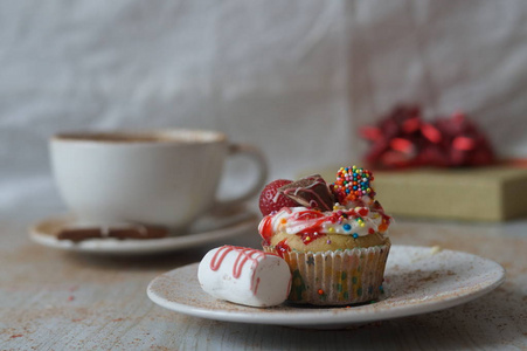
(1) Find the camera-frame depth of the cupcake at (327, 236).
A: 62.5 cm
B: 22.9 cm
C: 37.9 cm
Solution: A
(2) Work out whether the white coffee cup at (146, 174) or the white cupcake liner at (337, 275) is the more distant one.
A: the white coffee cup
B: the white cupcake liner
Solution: A
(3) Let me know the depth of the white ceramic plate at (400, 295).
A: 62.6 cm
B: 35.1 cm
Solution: A
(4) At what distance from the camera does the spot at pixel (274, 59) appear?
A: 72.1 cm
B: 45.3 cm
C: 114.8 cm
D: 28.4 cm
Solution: C
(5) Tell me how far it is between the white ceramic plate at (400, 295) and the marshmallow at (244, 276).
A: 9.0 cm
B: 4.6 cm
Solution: A
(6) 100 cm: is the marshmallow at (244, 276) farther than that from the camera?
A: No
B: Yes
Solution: A
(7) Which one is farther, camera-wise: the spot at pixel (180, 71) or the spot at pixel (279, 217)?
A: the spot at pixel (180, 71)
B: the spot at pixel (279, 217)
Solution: A
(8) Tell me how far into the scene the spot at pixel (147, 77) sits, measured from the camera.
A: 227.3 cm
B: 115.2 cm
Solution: B
